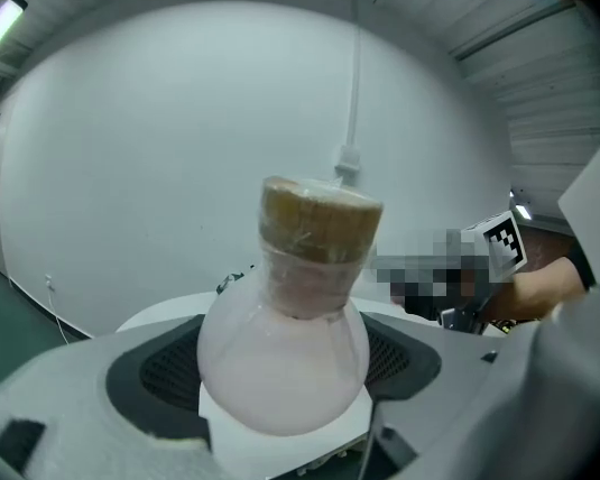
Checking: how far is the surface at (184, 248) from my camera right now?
approx. 58.5 cm
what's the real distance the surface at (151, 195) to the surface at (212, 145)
approx. 32.0 cm
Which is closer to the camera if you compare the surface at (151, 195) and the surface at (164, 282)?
the surface at (151, 195)
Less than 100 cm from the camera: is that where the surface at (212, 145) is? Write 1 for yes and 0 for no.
1
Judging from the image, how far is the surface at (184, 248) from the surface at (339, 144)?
approx. 75.6 cm
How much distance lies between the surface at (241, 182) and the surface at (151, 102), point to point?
approx. 55.3 cm
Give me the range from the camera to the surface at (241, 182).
approx. 58.4 cm
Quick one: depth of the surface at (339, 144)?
approx. 62.8 cm
